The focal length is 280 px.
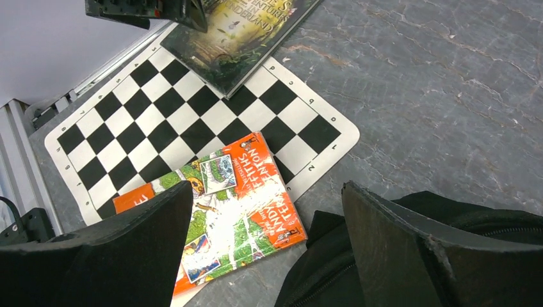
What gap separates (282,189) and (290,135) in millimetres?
75

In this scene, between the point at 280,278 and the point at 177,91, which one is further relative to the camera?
the point at 177,91

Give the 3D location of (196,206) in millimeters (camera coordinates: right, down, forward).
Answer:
(-83, 59, 312)

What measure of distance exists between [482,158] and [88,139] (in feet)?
1.666

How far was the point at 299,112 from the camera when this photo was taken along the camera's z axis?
348 mm

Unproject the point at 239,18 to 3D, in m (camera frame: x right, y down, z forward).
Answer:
(-0.044, -0.195, 0.396)

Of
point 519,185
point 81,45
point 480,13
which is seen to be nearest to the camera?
point 519,185

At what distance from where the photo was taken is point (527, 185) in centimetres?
27.4

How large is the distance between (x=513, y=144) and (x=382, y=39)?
18.8 cm

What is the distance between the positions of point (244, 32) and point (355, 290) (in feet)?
1.129

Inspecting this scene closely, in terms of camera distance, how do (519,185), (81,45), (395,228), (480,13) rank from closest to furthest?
1. (395,228)
2. (519,185)
3. (480,13)
4. (81,45)

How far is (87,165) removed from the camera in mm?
394

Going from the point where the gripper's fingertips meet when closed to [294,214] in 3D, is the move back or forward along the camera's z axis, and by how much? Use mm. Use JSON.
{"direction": "forward", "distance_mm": 139}

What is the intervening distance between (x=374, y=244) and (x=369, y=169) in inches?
8.64

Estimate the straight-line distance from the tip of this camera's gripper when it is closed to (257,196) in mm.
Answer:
155

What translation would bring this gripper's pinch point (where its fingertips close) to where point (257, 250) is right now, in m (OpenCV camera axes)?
(-0.011, 0.083, 0.138)

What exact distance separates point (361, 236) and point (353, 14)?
348 mm

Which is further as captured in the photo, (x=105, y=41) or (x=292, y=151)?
(x=105, y=41)

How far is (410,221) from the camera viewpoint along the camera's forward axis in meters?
0.088

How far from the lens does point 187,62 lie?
393 millimetres

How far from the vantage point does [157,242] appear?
103 mm

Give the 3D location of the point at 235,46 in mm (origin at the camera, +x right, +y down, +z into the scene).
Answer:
(-48, -150, 383)

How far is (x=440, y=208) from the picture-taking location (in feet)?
0.859

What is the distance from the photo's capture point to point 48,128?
433 mm

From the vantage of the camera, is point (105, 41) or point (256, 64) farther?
point (105, 41)

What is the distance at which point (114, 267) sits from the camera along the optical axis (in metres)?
0.075

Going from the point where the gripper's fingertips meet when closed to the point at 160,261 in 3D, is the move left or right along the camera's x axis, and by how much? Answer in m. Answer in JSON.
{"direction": "left", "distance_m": 0.040}
